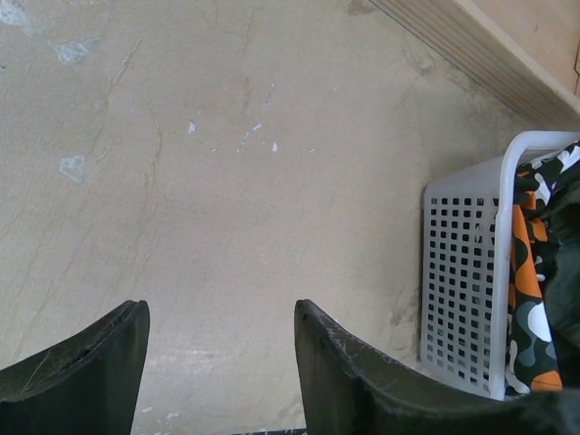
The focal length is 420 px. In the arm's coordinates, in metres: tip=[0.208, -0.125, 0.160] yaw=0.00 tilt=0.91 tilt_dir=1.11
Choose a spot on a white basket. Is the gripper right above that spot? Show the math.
White basket: at (468, 199)
Spot straight below the gripper: (115, 267)
Gap right in the image ≈ 0.279 m
Gap up in the image ≈ 0.050 m
Image right, in the arm's axes = (cos(yaw), sin(yaw)) = (cos(0.00), sin(0.00)) = (1.000, 0.000)
Image up, in the arm's axes = (-sin(yaw), cos(yaw)) = (0.000, 1.000)
Move = gap right * image right + gap up * image up = 0.279 * (1.000, 0.000) + 0.050 * (0.000, 1.000) = (0.279, 0.050) m
Goal = tip + move = (0.208, -0.125) + (0.279, 0.050) = (0.487, -0.075) m
Length of the move = sqrt(0.279^2 + 0.050^2) = 0.283 m
Lined up (within 0.02 m)? 0.283 >= 0.02, so no
